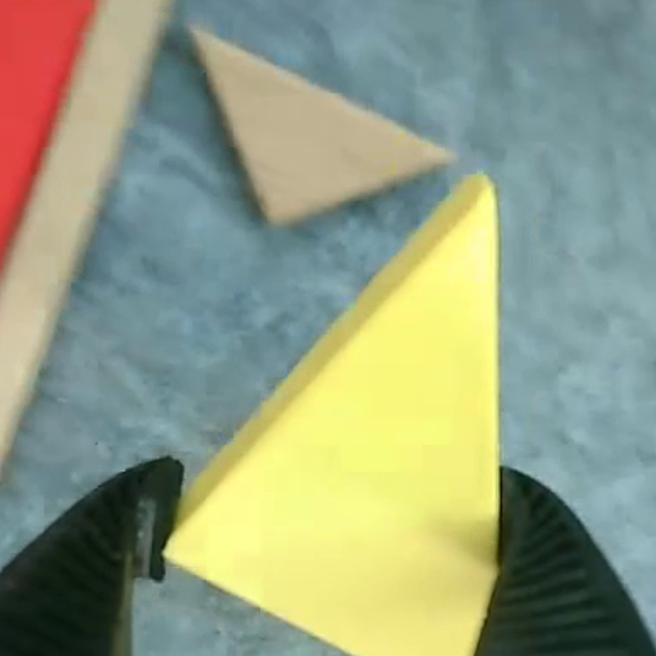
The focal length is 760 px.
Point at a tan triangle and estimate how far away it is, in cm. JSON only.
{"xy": [303, 141], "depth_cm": 12.3}
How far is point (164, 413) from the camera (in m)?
0.151
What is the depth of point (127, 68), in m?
0.121
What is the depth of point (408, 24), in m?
0.125
